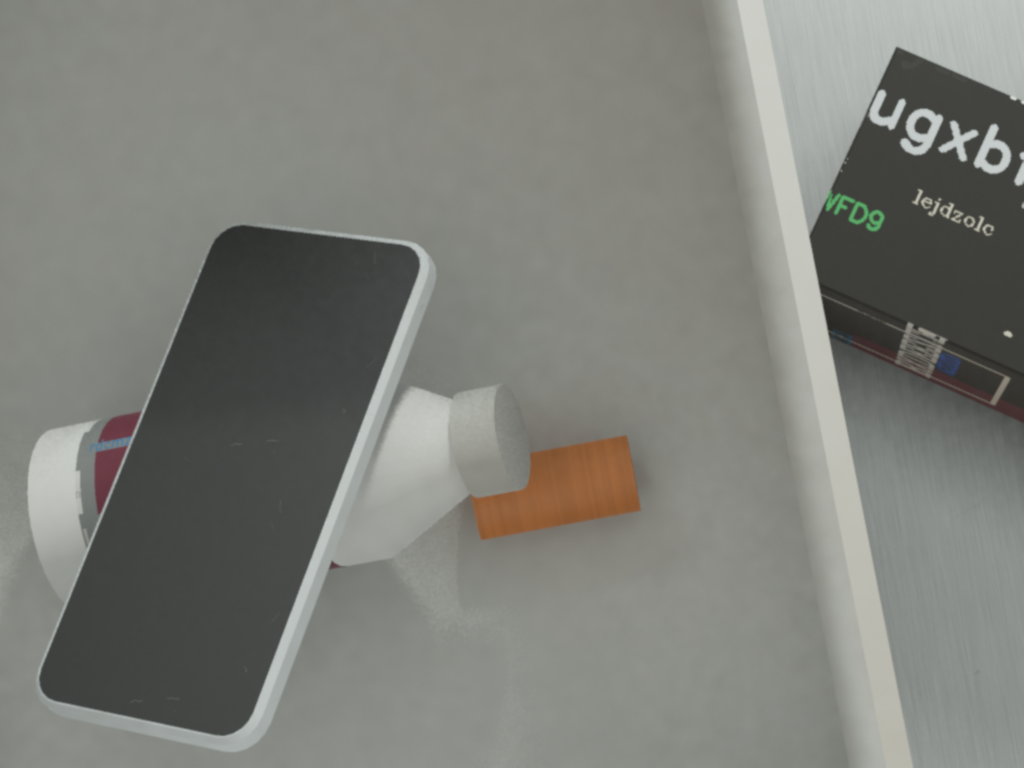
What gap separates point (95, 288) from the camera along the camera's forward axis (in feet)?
3.321

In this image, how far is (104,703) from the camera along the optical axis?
90.2 centimetres

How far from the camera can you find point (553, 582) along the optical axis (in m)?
0.991

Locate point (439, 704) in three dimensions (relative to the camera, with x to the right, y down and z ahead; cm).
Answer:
(-2.1, 9.4, 98.8)

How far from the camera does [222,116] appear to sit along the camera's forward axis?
101.7 cm

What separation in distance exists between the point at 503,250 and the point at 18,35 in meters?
0.163

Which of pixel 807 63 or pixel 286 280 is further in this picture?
pixel 807 63

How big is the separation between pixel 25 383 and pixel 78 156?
2.79 inches

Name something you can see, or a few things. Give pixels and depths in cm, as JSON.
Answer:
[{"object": "cylinder", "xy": [564, 490], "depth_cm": 97.2}]

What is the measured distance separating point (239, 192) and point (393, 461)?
5.04 inches

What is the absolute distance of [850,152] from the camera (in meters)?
0.927

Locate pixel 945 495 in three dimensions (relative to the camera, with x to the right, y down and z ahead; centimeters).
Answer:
(12.8, 3.3, 99.0)

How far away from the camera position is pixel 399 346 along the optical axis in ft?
3.019

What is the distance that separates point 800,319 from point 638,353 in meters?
0.223

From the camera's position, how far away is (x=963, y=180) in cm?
92.4

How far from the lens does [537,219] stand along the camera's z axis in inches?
39.62

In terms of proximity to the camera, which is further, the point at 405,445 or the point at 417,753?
the point at 417,753
